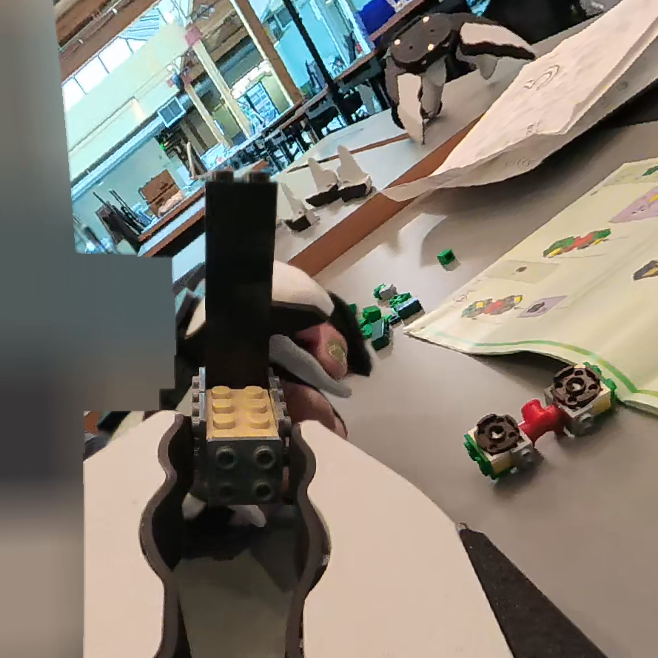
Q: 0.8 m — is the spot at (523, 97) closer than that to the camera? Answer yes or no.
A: Yes
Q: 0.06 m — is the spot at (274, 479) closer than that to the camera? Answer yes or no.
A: No
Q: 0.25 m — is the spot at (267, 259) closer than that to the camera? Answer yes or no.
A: Yes
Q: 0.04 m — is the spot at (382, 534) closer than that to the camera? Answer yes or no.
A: No
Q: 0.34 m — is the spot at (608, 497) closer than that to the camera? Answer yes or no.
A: Yes
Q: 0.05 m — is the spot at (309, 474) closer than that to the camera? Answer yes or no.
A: No
